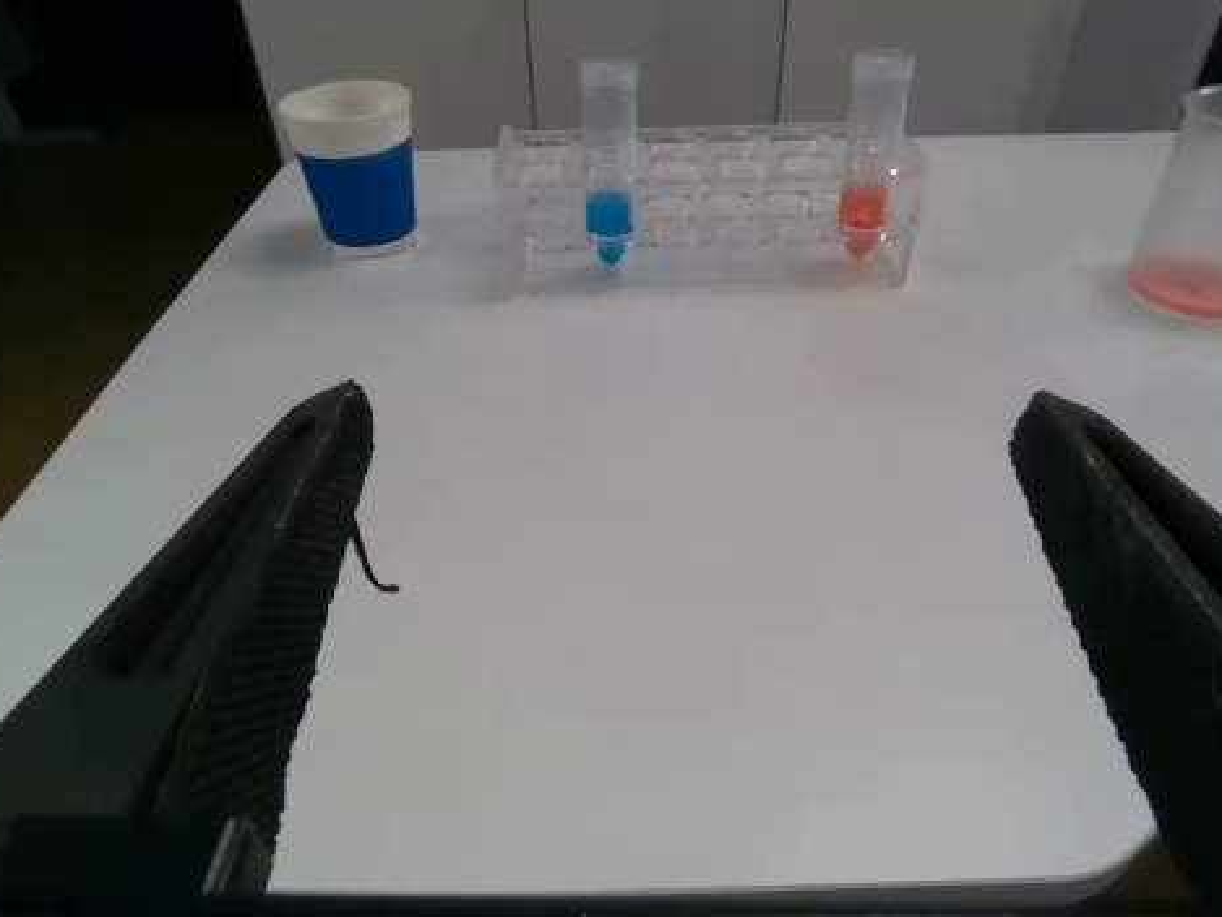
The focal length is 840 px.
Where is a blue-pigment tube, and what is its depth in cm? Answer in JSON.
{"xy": [608, 74], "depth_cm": 45.4}
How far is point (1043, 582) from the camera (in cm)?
31.8
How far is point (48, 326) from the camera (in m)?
1.997
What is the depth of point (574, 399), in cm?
41.4
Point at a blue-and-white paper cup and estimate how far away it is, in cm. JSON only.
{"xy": [347, 123], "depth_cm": 47.7}
